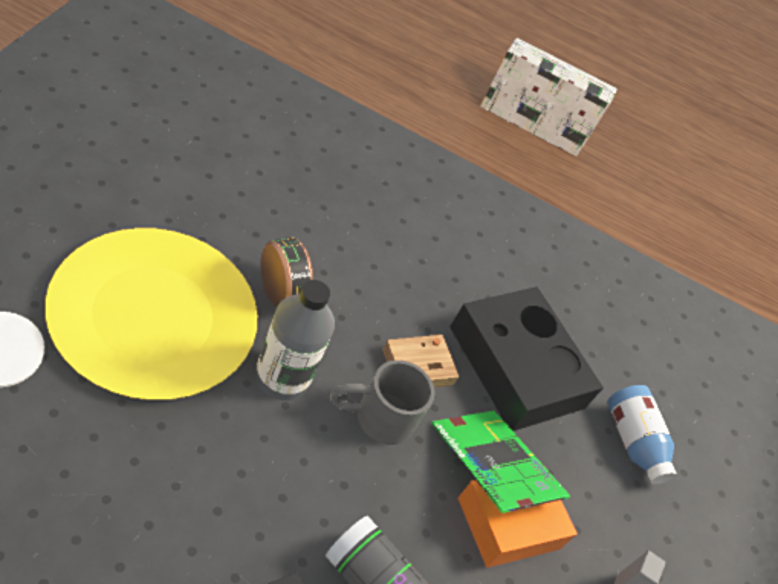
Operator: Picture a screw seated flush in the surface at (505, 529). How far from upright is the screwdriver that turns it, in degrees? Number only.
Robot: 0
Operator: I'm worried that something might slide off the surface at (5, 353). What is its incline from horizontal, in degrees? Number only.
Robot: 0
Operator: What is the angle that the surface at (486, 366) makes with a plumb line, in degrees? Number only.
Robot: 0
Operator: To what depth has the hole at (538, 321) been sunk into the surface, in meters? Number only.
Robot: 0.03
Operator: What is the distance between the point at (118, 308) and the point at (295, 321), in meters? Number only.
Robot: 0.24
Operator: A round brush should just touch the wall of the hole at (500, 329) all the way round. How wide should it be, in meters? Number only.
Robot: 0.02
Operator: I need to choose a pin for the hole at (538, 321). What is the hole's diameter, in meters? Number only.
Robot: 0.05
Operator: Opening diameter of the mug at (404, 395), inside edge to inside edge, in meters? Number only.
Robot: 0.06
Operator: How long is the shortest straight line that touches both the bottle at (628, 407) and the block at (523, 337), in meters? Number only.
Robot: 0.02
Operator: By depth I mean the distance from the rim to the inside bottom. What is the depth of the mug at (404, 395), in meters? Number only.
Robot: 0.07
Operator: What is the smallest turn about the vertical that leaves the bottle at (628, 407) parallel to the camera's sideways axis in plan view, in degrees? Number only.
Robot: 76
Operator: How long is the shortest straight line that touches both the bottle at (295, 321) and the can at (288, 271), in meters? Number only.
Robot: 0.04
